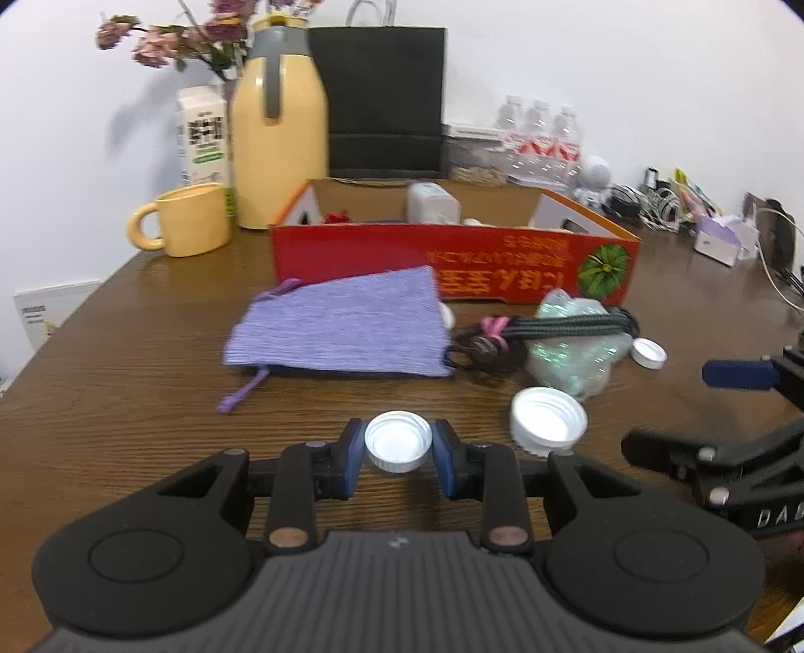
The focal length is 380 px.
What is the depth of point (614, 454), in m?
0.178
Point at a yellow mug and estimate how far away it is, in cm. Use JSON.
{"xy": [194, 223], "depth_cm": 39.0}
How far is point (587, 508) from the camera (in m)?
0.064
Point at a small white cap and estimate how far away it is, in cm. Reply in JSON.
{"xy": [548, 420], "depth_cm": 18.2}
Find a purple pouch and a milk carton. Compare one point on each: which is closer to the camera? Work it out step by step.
Purple pouch: pixel (372, 323), depth ~ 24.5 cm
Milk carton: pixel (202, 123), depth ~ 45.4 cm
Comparison: 24.5 < 45.4
Closer to the camera: purple pouch
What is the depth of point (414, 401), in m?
0.212
